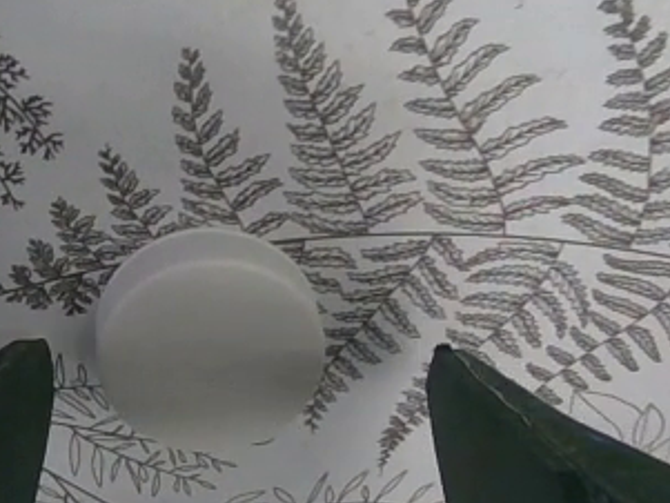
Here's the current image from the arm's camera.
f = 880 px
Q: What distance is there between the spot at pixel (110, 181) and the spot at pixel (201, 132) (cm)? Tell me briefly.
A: Looks like 1.7 cm.
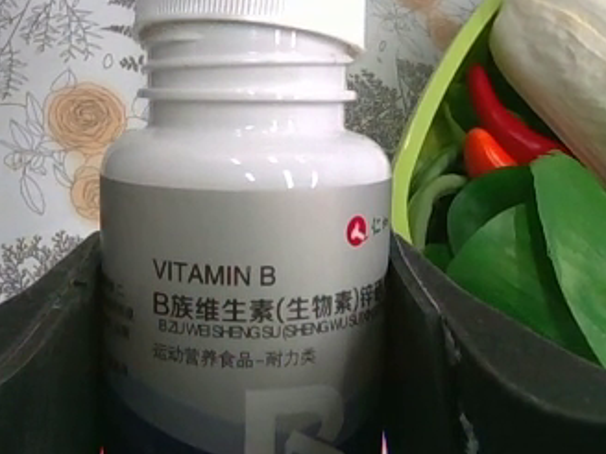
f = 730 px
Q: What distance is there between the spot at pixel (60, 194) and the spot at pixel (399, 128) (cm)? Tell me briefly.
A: Looks like 19.5 cm.
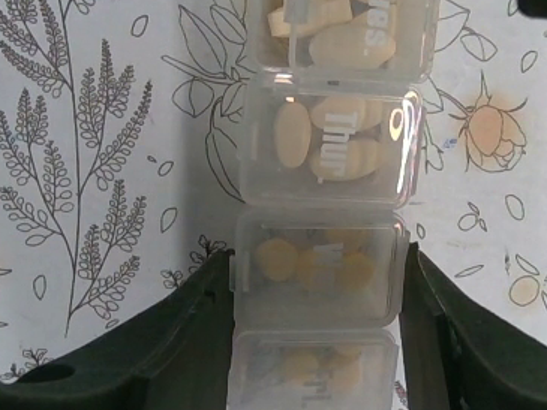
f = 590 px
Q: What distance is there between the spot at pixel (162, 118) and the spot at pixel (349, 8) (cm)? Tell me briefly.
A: Looks like 5.2 cm.
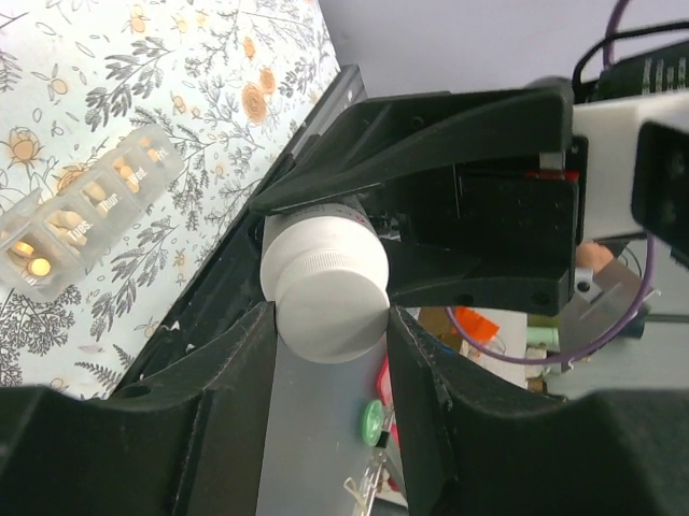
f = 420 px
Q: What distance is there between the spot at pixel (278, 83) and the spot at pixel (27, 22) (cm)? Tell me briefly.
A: Looks like 26.8 cm.
